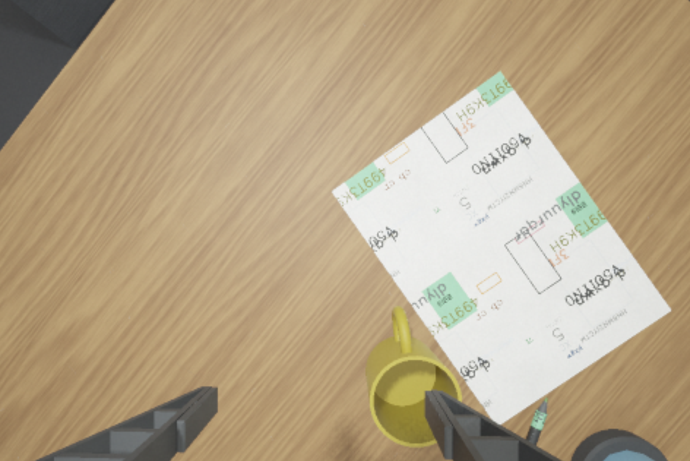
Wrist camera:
**Point (66, 429) and the sheet of paper located at (500, 249), which one is more close to the robot fingers?**
sheet of paper located at (500, 249)

**The pen located at (537, 423) and the mug located at (405, 384), which one is more close to the robot fingers?**
mug

**Point (28, 426) relative to the end effector axis, up/down, as seen from the wrist camera? Give it in centimetres. A rough figure will do. Just the number. Use signs: + is up.**
-14

**What's the approach-axis offset to point (28, 426) from the fingertips? Give it in centimetres. A rough figure will do. Just the number.**
26

**Estimate depth: point (486, 53). Give it in centimetres. A rough figure will do. Just the number.**
39

